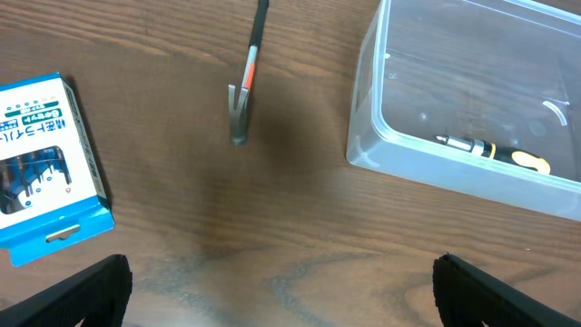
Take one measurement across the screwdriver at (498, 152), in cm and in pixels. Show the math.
True size ≈ 11.8 cm
Edge pixels: (439, 136), (549, 166)
Apparent size = √((549 - 439)² + (166 - 136)²) = 114 px
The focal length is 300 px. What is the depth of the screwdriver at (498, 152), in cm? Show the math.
Distance from the camera = focal length × true size / apparent size = 300 × 11.8 / 114 = 31.1 cm
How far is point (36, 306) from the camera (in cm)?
6.1
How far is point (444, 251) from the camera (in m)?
0.290
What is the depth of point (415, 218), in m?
0.296
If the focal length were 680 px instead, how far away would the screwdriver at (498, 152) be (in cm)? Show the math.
Distance from the camera = focal length × true size / apparent size = 680 × 11.8 / 114 = 70.4 cm
